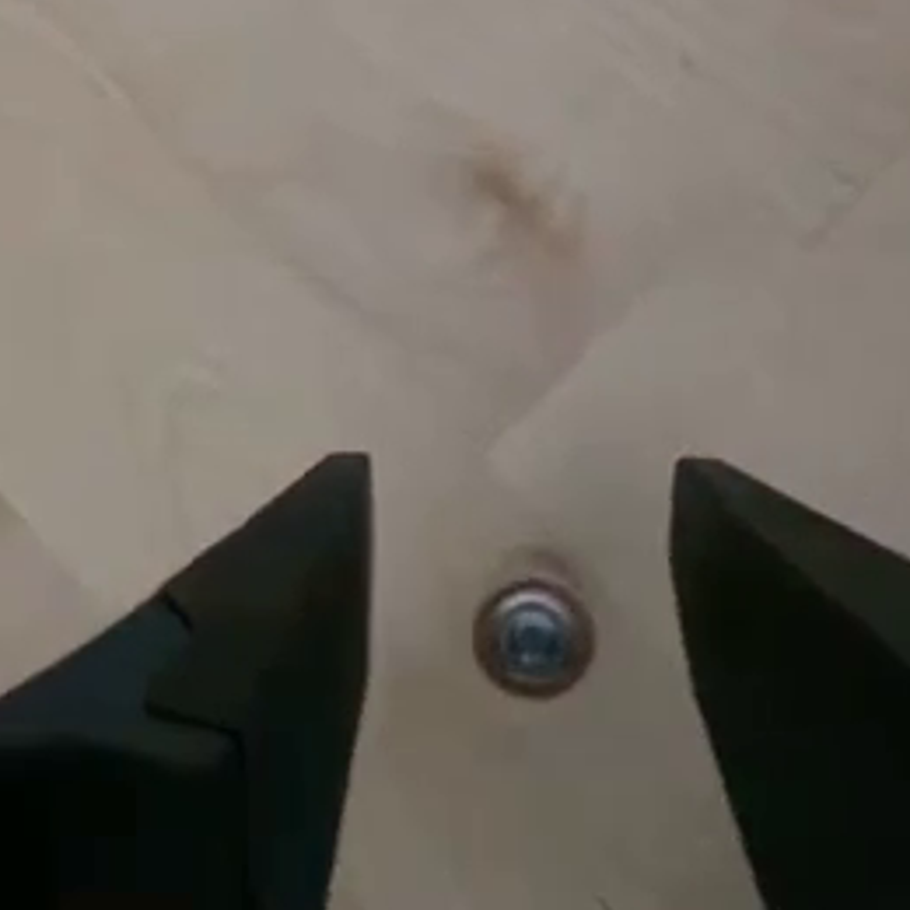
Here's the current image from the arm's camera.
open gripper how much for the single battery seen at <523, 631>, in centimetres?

1.4cm.

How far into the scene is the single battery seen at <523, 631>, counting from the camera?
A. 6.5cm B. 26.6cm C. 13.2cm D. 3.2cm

C

